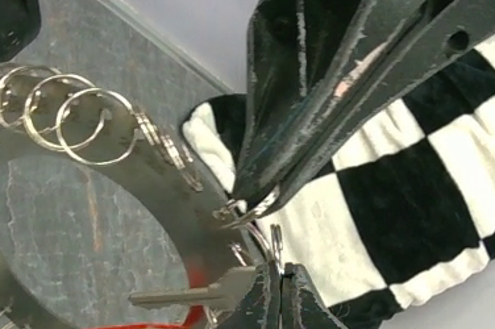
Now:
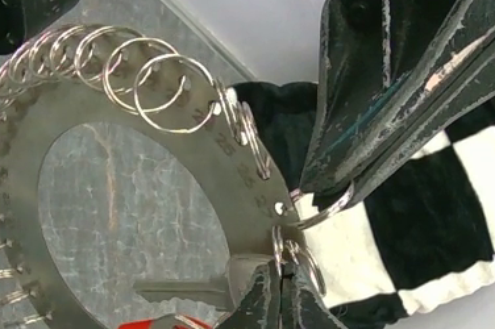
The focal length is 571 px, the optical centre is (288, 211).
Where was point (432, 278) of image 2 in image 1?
[421, 270]
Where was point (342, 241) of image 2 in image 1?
[329, 241]
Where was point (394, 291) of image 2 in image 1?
[385, 286]
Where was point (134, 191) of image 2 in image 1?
[117, 212]
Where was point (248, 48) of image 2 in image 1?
[221, 62]
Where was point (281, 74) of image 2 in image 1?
hidden
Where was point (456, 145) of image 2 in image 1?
[430, 137]
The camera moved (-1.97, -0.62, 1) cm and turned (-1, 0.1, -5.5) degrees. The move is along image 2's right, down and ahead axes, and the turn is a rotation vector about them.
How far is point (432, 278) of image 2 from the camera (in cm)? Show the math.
Match in image 1: (421, 270)
Lens distortion: small
With the camera's turn undone = (421, 270) rotated by (1, -0.1, 5.5) degrees = (414, 272)
Disparity in x = 414 - 432 = -18 px
Pixels from centre = 414 - 288 = 126 px
Depth = (focal length × move right - pixels from centre × move ahead) / disparity = (571 × (-1.97) - 126 × 1) / (-18) = (-1124.87 - 126) / (-18) = -1250.87 / (-18) = 69.5 cm
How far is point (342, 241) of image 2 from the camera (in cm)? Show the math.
Match in image 1: (329, 241)
Lens distortion: small
With the camera's turn undone = (329, 241) rotated by (1, -0.1, 5.5) degrees = (325, 235)
Disparity in x = 325 - 342 = -17 px
Pixels from centre = 325 - 288 = 37 px
Depth = (focal length × move right - pixels from centre × move ahead) / disparity = (571 × (-1.97) - 37 × 1) / (-17) = (-1124.87 - 37) / (-17) = -1161.87 / (-17) = 68.3 cm
